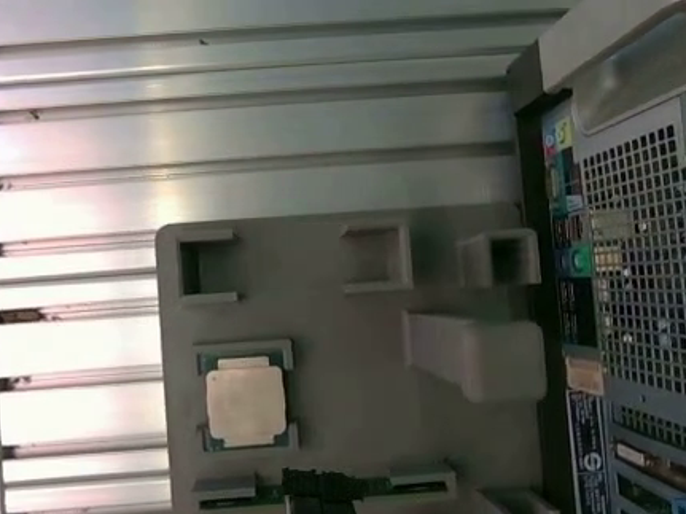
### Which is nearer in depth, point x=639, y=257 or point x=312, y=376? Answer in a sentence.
Checking point x=639, y=257 against point x=312, y=376, the one with less depth is point x=639, y=257.

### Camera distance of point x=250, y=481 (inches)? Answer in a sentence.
From the lens, point x=250, y=481 is about 13.7 in away.

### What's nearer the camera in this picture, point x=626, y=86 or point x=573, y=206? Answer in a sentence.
In the comparison between point x=626, y=86 and point x=573, y=206, the closer to the camera is point x=626, y=86.

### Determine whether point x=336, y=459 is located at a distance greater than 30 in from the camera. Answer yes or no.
No

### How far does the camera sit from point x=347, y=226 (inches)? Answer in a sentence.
Point x=347, y=226 sits 13.2 in from the camera.

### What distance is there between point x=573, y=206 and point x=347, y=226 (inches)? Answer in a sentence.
The straight-line distance between point x=573, y=206 and point x=347, y=226 is 4.8 in.

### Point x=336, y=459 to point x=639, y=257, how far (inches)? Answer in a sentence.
Point x=336, y=459 and point x=639, y=257 are 7.6 in apart.

